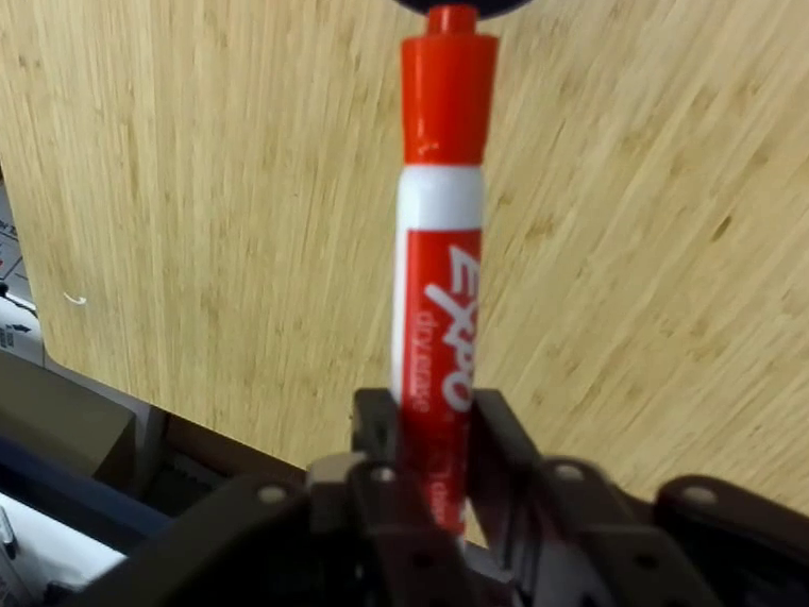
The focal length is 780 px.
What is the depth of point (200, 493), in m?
1.220
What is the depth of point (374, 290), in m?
0.586
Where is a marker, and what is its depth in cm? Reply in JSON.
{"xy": [447, 55], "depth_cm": 13.6}
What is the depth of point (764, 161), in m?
0.410
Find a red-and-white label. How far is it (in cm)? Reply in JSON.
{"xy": [442, 250], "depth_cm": 14.5}
